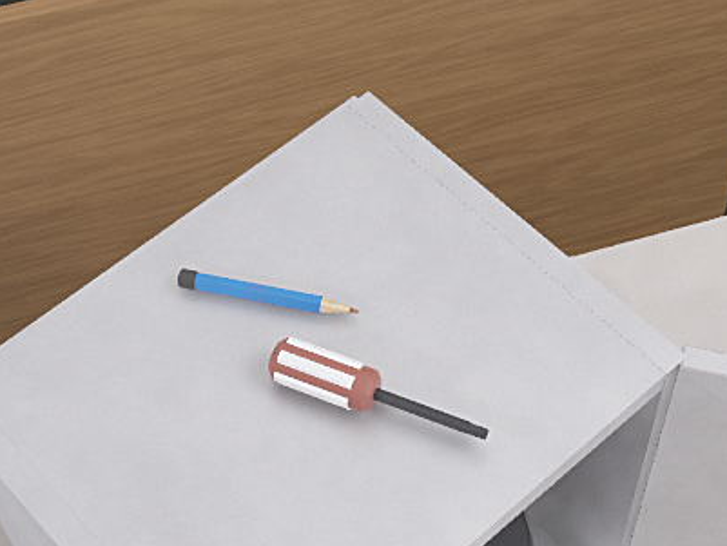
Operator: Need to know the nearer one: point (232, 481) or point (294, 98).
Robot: point (232, 481)
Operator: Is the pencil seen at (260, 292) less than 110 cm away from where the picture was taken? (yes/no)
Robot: Yes.
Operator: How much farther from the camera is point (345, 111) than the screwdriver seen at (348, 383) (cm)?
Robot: 12.9
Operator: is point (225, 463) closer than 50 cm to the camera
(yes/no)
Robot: No.
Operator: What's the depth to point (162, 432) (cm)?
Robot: 76.6
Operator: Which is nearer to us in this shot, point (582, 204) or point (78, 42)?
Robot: point (78, 42)
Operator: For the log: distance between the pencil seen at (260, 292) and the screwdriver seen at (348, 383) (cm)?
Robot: 8.1
